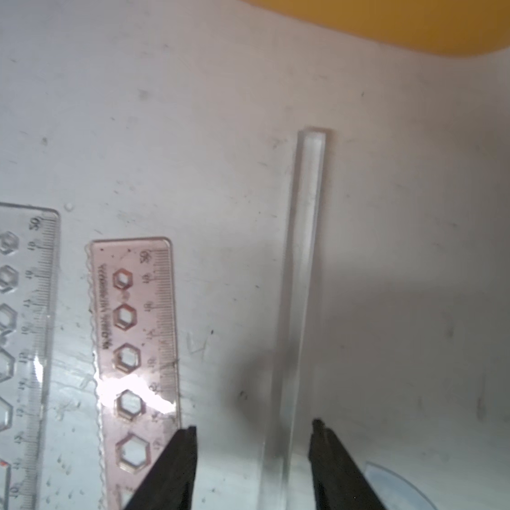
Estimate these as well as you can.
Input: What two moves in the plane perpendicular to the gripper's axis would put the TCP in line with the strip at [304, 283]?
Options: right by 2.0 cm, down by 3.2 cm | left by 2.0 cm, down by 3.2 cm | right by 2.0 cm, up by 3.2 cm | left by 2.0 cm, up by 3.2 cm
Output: right by 2.0 cm, up by 3.2 cm
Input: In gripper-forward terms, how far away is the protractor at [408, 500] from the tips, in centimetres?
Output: 0.8 cm
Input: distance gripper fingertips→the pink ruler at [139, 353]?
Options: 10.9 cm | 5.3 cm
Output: 5.3 cm
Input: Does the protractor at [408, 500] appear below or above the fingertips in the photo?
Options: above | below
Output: below
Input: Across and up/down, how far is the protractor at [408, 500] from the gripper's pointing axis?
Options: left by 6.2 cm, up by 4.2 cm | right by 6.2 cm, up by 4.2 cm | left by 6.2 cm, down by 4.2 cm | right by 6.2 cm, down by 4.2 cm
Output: right by 6.2 cm, down by 4.2 cm
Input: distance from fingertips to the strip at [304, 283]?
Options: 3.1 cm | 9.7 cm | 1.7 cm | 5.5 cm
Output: 5.5 cm
